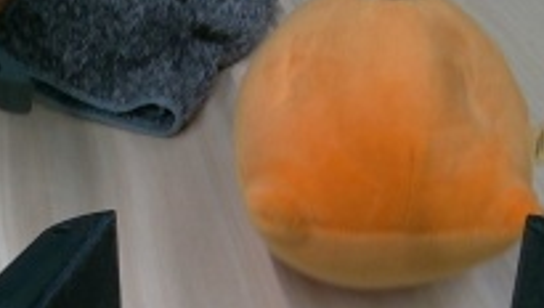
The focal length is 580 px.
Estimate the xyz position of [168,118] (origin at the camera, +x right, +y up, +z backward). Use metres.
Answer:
(-0.058, 0.020, -0.324)

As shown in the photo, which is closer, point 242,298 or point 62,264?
point 62,264

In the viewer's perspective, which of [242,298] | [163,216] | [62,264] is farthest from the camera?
[163,216]

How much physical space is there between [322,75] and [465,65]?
0.049 m

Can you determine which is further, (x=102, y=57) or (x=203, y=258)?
(x=102, y=57)

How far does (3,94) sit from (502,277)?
0.754 ft

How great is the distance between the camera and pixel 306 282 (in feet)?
0.872

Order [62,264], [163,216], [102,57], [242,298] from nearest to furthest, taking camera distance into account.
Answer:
1. [62,264]
2. [242,298]
3. [163,216]
4. [102,57]

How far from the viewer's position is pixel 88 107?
325 millimetres

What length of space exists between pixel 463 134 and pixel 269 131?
0.065 m

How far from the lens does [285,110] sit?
0.667 ft

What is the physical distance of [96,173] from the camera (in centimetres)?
30.2

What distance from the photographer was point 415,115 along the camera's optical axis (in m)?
0.189

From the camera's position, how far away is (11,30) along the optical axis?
0.311 meters

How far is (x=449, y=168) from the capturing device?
189 millimetres

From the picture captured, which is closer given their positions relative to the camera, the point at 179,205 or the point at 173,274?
the point at 173,274

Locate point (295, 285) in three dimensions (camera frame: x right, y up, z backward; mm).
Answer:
(11, -61, -264)

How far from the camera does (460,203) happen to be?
19.1 centimetres

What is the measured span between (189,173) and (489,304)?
6.33 inches

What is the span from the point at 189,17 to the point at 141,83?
4.9 cm

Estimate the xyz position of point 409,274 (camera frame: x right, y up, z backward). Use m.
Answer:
(0.050, -0.044, -0.209)

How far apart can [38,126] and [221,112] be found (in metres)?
0.103

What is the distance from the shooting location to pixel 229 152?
317 millimetres
